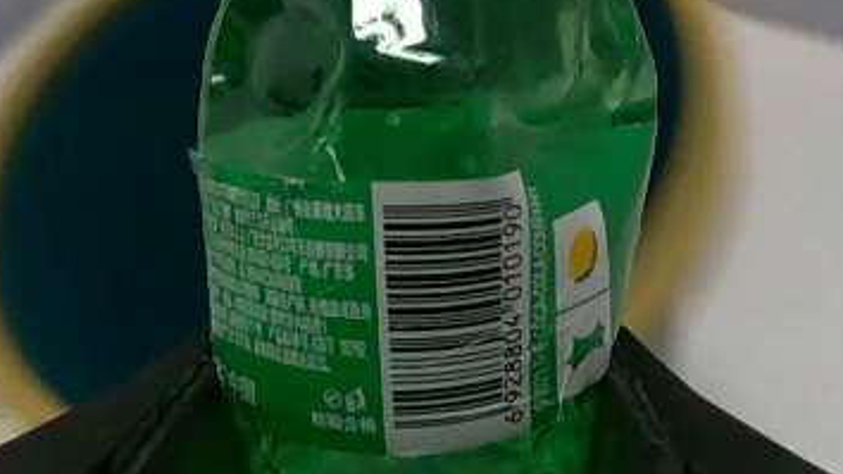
**Question:** Check the distance from my fingertips to the bottle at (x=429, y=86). Round it.
**Answer:** 6 cm

